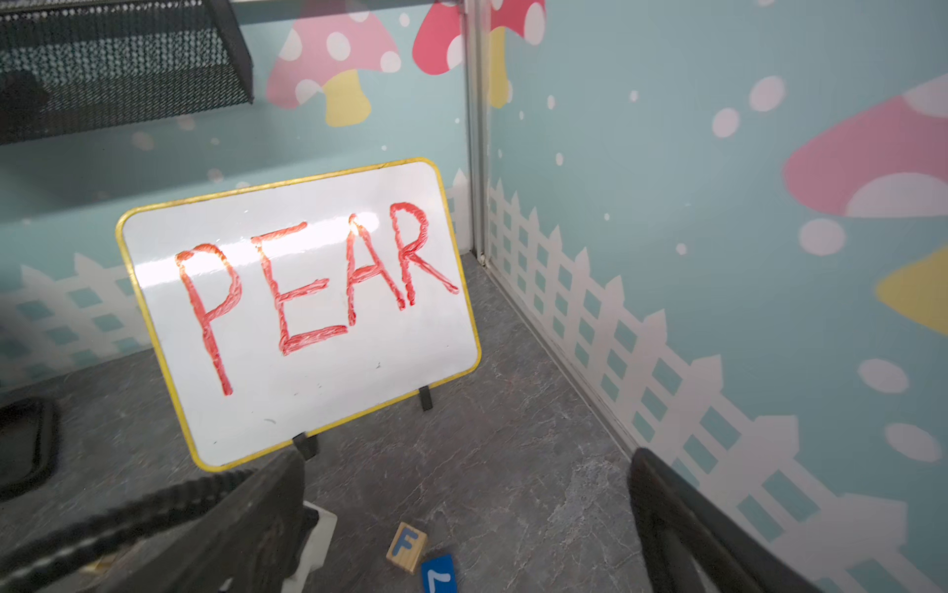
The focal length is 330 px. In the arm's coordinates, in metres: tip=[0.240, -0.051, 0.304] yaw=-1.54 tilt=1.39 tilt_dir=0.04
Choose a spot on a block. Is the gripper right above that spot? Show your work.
Block: pixel (406, 548)
Spot straight below the gripper: below the picture
Gap right in the picture: about -0.076 m
Gap up in the picture: about 0.070 m
Picture right, in the arm's axes = (cos(yaw), sin(yaw)) = (cos(-1.54), sin(-1.54)) = (0.031, -1.000)
Picture up, in the arm's axes = (-sin(yaw), cos(yaw)) = (1.000, 0.031)
Move = gap right * picture right + gap up * picture up = -0.076 * (0.031, -1.000) + 0.070 * (1.000, 0.031) = (0.068, 0.078) m
New position = tip + move = (0.240, -0.051) + (0.068, 0.078) = (0.308, 0.027) m
Distance to move = sqrt(0.068^2 + 0.078^2) = 0.103 m
Lined up (within 0.02 m)? 0.103 >= 0.02, so no
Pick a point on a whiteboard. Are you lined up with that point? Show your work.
Whiteboard: pixel (235, 256)
Spot straight below the gripper: below the picture
Gap right in the picture: about -0.268 m
Gap up in the picture: about 0.272 m
Picture right, in the arm's axes = (cos(yaw), sin(yaw)) = (cos(-1.54), sin(-1.54)) = (0.031, -1.000)
Picture up, in the arm's axes = (-sin(yaw), cos(yaw)) = (1.000, 0.031)
Move = gap right * picture right + gap up * picture up = -0.268 * (0.031, -1.000) + 0.272 * (1.000, 0.031) = (0.264, 0.276) m
New position = tip + move = (0.240, -0.051) + (0.264, 0.276) = (0.504, 0.225) m
Distance to move = sqrt(0.264^2 + 0.276^2) = 0.382 m
Lined up (within 0.02 m)? 0.382 >= 0.02, so no
